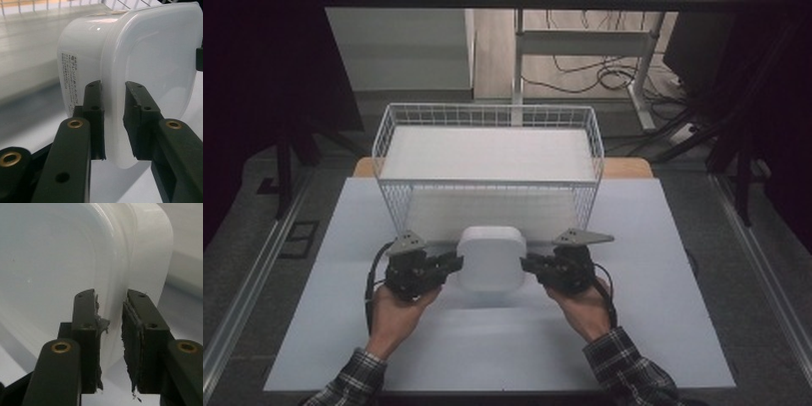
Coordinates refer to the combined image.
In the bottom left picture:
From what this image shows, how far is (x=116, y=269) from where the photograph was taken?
96 mm

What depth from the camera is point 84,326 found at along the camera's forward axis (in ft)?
0.24

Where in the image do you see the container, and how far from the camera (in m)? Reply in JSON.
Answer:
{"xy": [44, 258], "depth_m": 0.141}

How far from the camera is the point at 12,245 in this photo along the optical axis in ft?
0.53

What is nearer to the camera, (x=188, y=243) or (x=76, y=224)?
(x=76, y=224)

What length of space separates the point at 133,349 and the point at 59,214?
0.07m

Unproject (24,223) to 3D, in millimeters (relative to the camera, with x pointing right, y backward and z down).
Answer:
(-47, -142, -50)

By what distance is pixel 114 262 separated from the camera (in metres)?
0.10

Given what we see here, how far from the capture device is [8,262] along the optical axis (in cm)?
17.0

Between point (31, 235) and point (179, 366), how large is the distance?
0.12 meters

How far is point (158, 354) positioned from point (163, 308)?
0.15m

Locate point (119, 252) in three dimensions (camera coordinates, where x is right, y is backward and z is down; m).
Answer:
(0.007, -0.094, -0.020)

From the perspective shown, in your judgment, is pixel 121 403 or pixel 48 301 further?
pixel 121 403

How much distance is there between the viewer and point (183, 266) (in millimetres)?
230

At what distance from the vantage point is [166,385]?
7.4 centimetres

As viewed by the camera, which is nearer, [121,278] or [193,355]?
[193,355]

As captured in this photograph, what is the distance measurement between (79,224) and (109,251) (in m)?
0.02

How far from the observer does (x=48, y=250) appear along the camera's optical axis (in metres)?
0.14
